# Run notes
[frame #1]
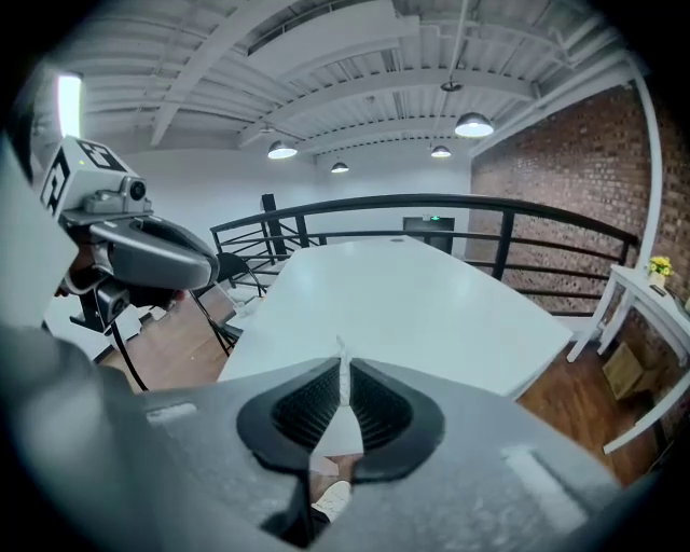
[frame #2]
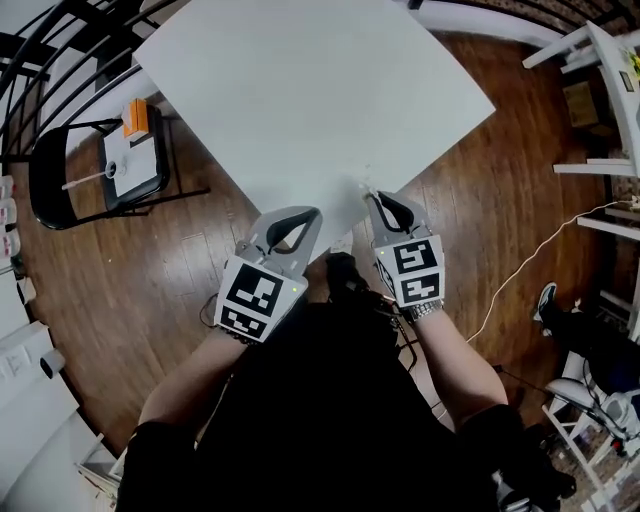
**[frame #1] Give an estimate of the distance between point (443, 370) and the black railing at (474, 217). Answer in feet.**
~20.5 ft

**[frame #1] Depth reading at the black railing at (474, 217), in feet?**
14.4 ft, roughly.

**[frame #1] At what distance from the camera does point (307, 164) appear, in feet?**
16.0 ft, roughly.

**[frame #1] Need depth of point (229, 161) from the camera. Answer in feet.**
The camera is 8.4 ft from point (229, 161).

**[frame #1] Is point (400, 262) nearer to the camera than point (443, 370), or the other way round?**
Point (443, 370), it seems.

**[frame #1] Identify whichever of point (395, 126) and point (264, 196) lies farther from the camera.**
Point (395, 126), I'd say.

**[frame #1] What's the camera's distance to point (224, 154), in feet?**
The depth is 8.0 ft.

